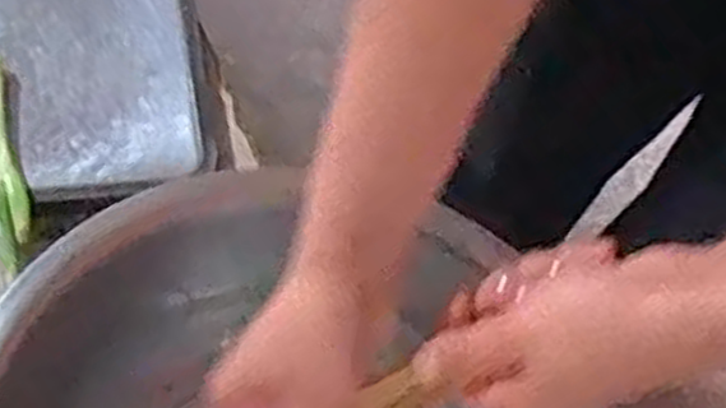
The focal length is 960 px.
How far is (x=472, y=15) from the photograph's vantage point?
40.8 centimetres

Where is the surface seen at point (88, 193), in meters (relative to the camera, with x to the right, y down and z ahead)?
(-0.176, -0.007, 0.602)

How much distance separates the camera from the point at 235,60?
134.0cm

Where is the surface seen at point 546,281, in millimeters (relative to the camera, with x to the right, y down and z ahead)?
(72, 30, 402)

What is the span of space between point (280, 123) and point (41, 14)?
0.595 meters

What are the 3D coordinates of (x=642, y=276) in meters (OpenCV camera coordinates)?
(0.104, 0.027, 0.386)

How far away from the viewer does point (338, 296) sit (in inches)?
16.50

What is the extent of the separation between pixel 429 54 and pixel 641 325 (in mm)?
133

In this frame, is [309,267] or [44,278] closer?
[309,267]

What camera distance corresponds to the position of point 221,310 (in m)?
0.536

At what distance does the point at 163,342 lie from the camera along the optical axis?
52.2 centimetres

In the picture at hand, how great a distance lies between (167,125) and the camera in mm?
639

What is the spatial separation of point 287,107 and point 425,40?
0.867 metres

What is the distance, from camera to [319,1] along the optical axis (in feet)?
4.645

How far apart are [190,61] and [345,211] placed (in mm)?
310

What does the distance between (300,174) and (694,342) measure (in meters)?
0.226

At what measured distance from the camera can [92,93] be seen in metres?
0.644

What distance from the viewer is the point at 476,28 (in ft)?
1.348

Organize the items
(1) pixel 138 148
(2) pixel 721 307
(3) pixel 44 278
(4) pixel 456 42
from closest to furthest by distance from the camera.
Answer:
(2) pixel 721 307 → (4) pixel 456 42 → (3) pixel 44 278 → (1) pixel 138 148

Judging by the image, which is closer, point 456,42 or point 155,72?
point 456,42

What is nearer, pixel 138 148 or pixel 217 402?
pixel 217 402

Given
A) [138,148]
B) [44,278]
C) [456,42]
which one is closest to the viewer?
[456,42]

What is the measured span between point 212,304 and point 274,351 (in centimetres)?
12.6
